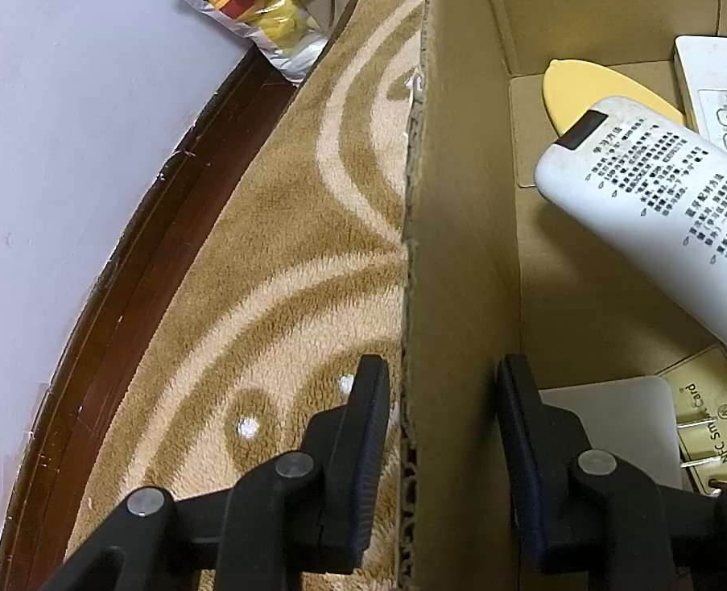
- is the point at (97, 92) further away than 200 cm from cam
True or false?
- False.
